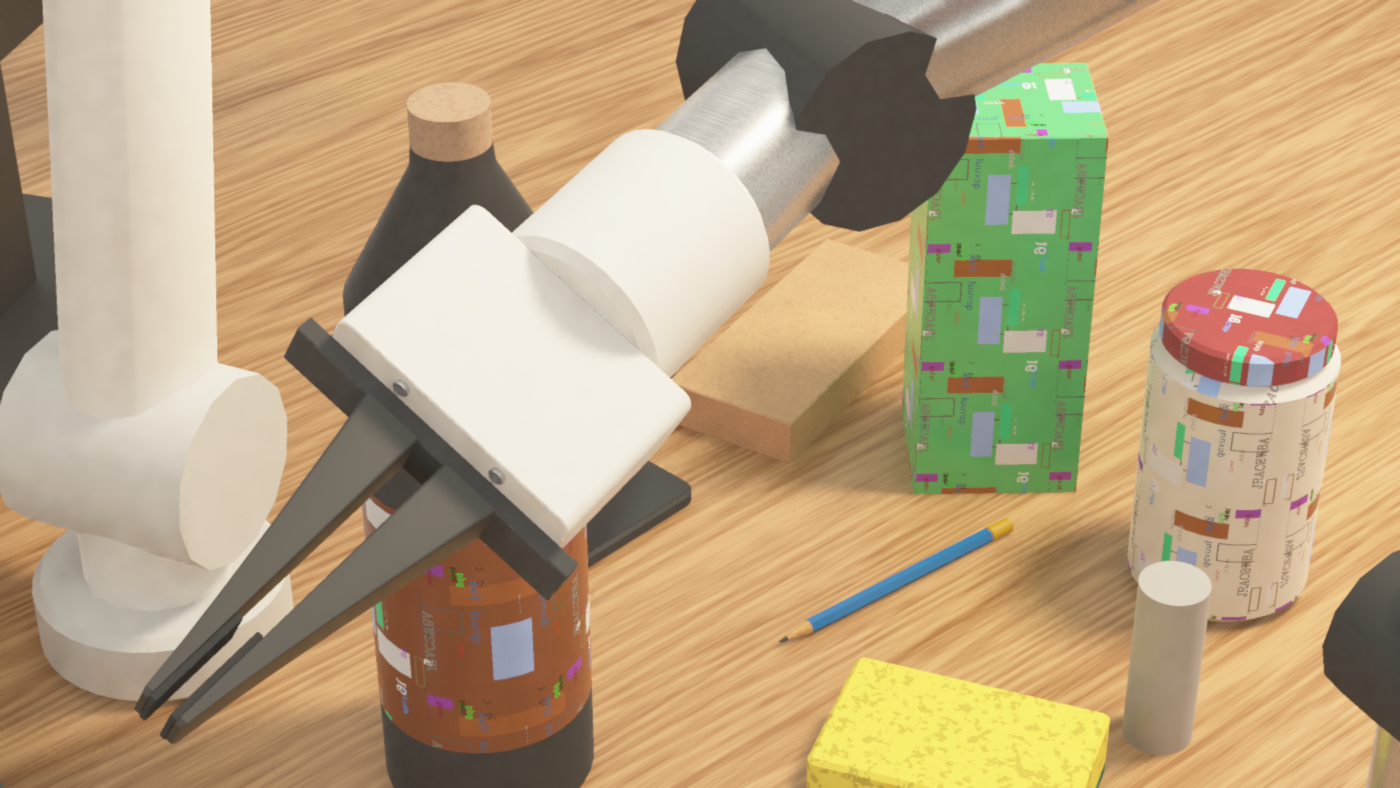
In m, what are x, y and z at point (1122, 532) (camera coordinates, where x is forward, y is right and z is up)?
(1.267, 0.199, -0.065)

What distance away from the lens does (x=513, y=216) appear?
981 millimetres

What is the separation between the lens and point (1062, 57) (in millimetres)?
1668

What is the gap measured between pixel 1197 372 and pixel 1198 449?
0.119 feet

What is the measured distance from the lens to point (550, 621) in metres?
1.060

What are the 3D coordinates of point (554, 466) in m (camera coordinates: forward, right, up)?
(0.704, -0.038, -0.019)

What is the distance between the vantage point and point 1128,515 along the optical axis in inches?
50.32

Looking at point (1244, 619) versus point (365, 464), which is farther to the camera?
point (1244, 619)

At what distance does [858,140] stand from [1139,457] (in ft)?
1.483

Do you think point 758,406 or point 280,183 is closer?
point 758,406

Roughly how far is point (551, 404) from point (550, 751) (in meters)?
0.410

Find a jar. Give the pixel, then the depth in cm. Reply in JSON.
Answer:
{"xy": [1236, 436], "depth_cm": 114.8}

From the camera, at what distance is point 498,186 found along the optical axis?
0.977m

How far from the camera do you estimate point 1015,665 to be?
3.896 feet

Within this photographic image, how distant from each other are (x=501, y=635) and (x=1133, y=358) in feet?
1.533

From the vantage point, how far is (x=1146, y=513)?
1203mm

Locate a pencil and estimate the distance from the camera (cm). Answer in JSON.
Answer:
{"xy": [901, 579], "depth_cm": 122.8}

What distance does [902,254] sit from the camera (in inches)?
58.08

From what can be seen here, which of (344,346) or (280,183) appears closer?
(344,346)
